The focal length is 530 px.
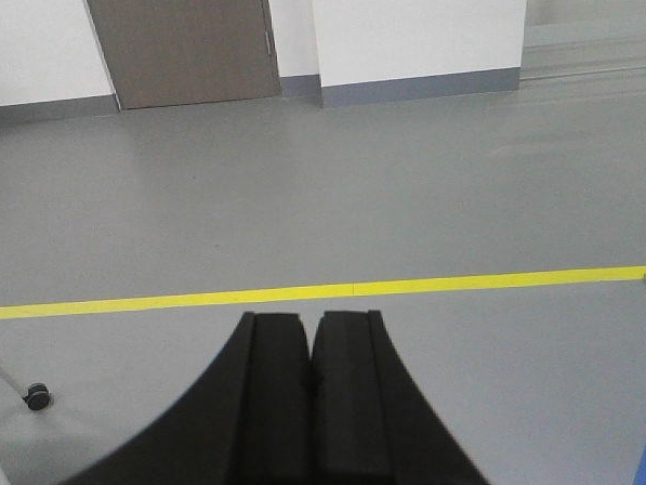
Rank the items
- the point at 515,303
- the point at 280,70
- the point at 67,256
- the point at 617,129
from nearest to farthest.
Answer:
the point at 515,303
the point at 67,256
the point at 617,129
the point at 280,70

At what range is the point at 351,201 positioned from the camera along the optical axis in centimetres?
189.1

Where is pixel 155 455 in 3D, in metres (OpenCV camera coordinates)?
(-0.025, 0.031, 0.081)

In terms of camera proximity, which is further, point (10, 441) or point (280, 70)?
point (280, 70)

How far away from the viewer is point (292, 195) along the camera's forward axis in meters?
1.977

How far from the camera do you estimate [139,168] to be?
91.86 inches

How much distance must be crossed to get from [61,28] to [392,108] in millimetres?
1774

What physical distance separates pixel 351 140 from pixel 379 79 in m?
0.477

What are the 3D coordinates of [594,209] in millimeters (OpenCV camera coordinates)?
(844, -104, 1690)

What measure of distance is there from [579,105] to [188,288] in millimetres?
1843

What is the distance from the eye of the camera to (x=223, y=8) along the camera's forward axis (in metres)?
2.663

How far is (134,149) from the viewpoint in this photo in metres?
2.519

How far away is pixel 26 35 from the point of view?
2758 mm

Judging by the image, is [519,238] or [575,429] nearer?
[575,429]

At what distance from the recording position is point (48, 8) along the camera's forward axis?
105.27 inches

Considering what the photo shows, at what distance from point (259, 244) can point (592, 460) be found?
1.073 metres

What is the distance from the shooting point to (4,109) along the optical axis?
3.002m
